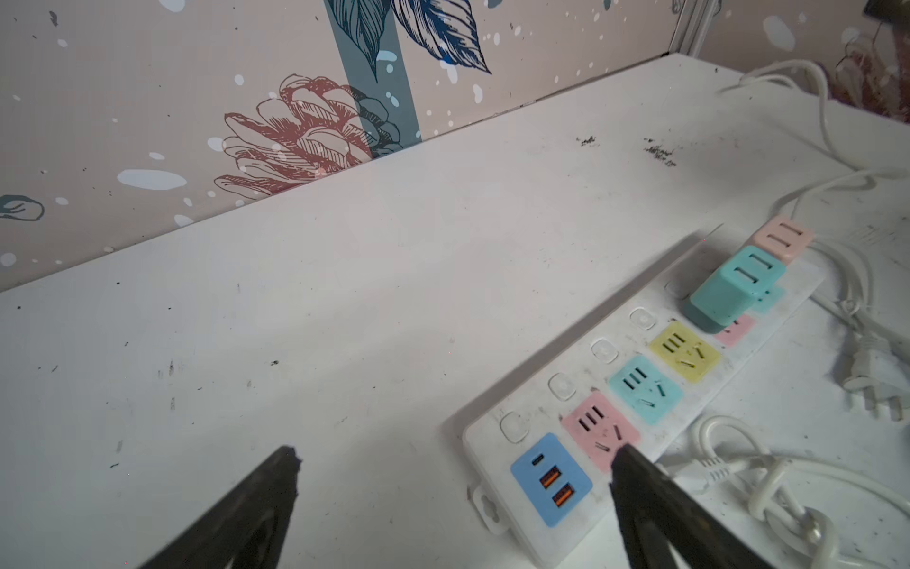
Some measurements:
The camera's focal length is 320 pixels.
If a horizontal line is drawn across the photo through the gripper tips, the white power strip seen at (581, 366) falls above it.
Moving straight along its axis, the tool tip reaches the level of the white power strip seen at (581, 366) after 110 mm.
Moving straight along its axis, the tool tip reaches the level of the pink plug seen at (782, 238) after 139 mm.
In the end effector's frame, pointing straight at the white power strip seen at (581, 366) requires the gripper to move down.
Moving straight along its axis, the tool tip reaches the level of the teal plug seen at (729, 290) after 112 mm.
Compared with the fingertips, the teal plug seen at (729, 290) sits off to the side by 176 mm right.
